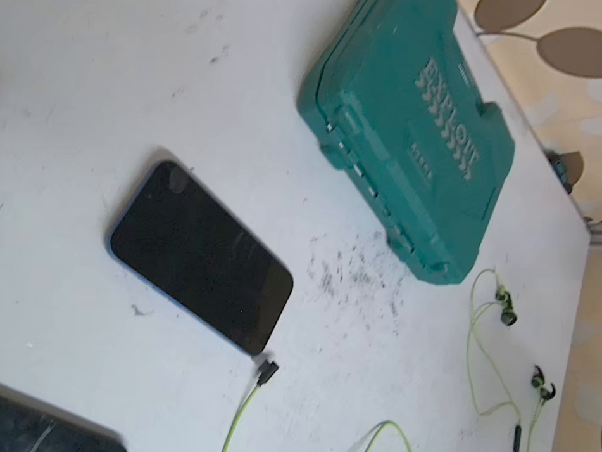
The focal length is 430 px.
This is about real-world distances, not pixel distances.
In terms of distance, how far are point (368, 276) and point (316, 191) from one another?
102 mm

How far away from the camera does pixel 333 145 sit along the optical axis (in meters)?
0.36

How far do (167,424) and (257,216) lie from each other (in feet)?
0.51

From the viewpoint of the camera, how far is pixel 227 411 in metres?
0.31

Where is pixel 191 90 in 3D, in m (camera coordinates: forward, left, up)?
(0.292, 0.078, 0.088)

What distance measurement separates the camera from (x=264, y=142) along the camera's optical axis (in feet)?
1.10

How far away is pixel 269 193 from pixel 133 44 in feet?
0.45

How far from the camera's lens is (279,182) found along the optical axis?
1.133ft

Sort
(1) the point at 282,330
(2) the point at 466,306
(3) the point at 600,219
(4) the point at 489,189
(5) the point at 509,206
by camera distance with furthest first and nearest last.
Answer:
(3) the point at 600,219 > (5) the point at 509,206 > (2) the point at 466,306 > (4) the point at 489,189 > (1) the point at 282,330

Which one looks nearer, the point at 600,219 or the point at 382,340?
the point at 382,340

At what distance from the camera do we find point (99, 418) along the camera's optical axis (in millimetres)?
246

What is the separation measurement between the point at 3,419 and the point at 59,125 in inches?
6.06

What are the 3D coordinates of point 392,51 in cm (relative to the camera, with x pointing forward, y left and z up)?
(35.6, -7.1, 13.0)

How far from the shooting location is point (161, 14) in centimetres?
27.8

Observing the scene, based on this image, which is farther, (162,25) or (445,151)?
(445,151)

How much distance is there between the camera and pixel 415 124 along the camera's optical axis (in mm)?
377

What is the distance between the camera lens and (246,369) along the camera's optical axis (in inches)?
12.69

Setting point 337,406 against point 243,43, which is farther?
point 337,406

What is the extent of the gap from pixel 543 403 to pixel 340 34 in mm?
646

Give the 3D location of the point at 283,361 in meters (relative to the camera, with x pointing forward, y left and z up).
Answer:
(0.347, 0.016, -0.104)

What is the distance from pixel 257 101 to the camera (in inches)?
13.04

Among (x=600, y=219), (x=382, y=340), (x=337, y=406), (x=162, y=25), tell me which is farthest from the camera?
(x=600, y=219)

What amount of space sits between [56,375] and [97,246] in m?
0.07
